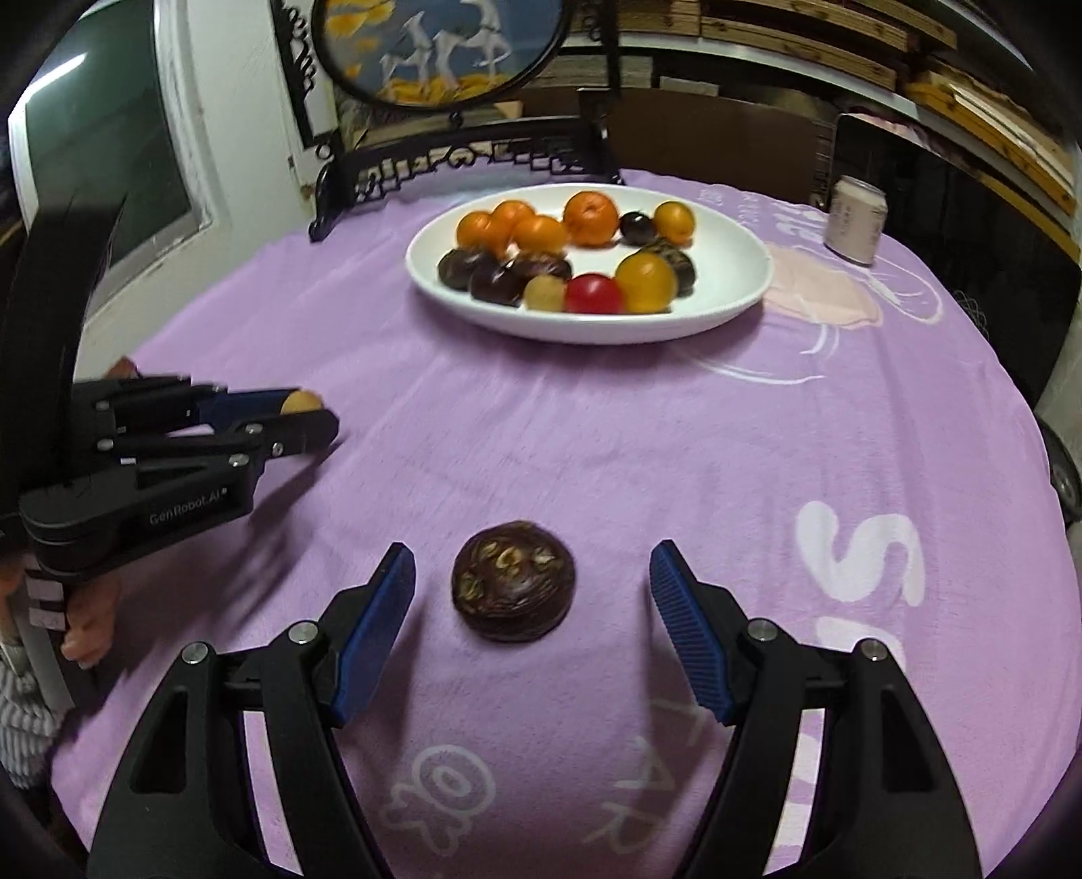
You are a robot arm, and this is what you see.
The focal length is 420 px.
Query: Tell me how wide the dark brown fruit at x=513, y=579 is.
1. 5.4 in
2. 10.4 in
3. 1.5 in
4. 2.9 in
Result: 3
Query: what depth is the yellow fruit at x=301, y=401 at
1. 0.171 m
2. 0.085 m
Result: 1
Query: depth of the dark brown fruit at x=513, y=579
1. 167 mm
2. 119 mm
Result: 2
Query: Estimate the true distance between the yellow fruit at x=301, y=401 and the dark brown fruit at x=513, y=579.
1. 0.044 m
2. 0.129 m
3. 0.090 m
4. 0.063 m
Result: 2
